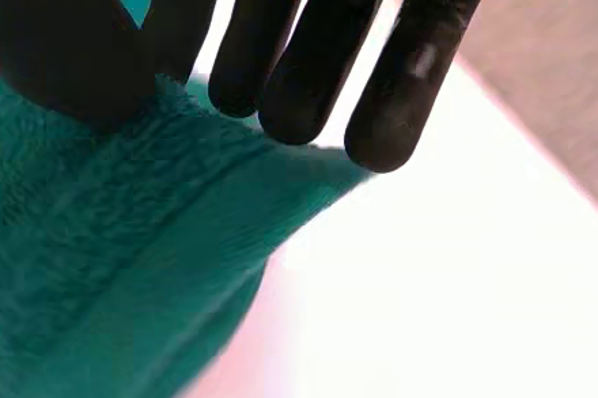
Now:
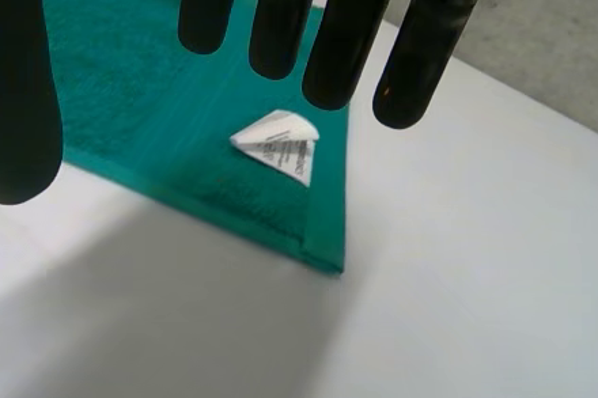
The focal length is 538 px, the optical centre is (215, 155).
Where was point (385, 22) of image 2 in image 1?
out of view
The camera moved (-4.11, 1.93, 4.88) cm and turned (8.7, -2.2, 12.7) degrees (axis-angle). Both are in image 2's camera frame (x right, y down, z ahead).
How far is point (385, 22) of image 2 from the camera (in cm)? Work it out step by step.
In image 1: out of view, so can't triangulate
Depth by eye ≈ 61.5 cm
